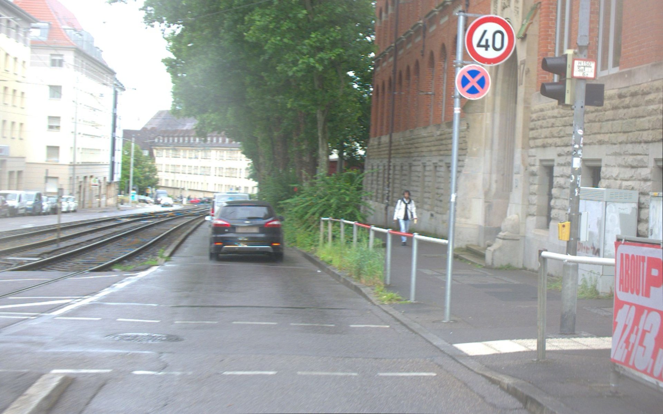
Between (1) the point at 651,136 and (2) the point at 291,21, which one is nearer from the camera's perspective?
(1) the point at 651,136

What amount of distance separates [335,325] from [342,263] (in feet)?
36.3

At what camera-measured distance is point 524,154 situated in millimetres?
27700

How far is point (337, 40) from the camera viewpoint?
120 feet

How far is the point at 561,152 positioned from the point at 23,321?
12150mm

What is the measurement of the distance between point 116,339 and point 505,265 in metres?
13.3

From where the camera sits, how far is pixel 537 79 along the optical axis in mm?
24126

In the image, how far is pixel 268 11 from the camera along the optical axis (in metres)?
36.4

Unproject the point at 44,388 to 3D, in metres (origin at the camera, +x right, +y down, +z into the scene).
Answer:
(-1.93, 1.25, 8.00)

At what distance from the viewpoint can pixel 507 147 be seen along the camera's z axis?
90.9 feet

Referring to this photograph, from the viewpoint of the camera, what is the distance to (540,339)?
40.3 ft

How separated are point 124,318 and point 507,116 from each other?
15674mm

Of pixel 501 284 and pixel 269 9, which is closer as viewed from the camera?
pixel 501 284

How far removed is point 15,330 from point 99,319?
1.38 metres

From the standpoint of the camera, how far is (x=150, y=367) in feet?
33.3

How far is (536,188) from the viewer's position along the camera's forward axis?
78.7 ft

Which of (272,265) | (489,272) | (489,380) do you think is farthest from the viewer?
(272,265)

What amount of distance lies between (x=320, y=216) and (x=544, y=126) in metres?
13.3

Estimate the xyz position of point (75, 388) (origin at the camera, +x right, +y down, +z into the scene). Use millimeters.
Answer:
(-1869, 1362, 8711)

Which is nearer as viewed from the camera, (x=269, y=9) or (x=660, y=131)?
(x=660, y=131)

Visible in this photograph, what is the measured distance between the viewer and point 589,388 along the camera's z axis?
8.59m

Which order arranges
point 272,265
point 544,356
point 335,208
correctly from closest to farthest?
1. point 544,356
2. point 272,265
3. point 335,208

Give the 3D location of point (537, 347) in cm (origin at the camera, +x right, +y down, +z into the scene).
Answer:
(202, 140, 1152)
